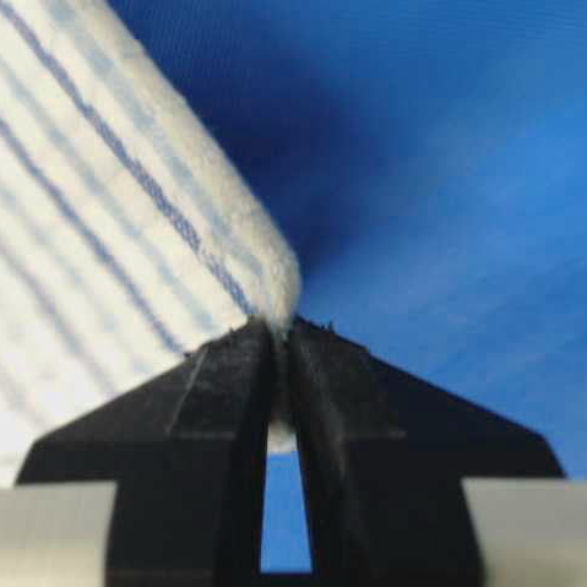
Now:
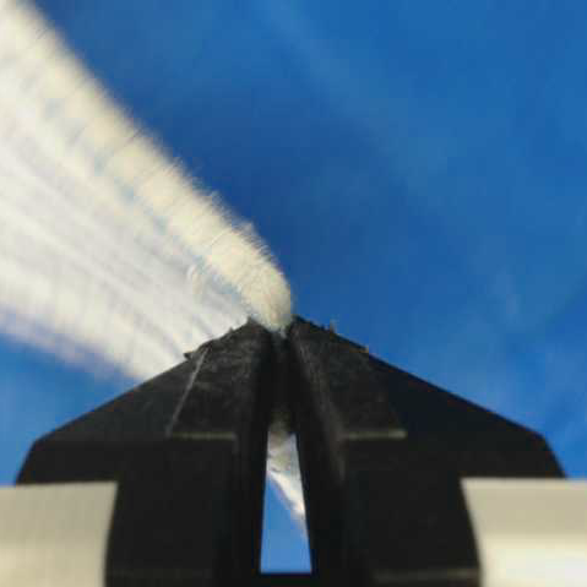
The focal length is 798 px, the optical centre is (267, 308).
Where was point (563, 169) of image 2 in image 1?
out of view
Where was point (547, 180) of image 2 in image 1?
out of view
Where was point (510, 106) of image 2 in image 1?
out of view
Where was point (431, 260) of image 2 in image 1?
out of view
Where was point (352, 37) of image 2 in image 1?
out of view
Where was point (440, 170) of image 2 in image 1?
out of view
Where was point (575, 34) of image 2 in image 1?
out of view
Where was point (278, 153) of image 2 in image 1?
out of view
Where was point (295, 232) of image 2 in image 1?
out of view
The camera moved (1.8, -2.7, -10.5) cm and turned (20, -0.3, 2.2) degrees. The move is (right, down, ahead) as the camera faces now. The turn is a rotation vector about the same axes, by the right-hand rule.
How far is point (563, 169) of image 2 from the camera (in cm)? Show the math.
Same point in image 1: out of view, so can't triangulate
Depth ≈ 33.4 cm
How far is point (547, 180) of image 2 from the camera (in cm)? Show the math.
Same point in image 1: out of view, so can't triangulate
Depth ≈ 33.4 cm
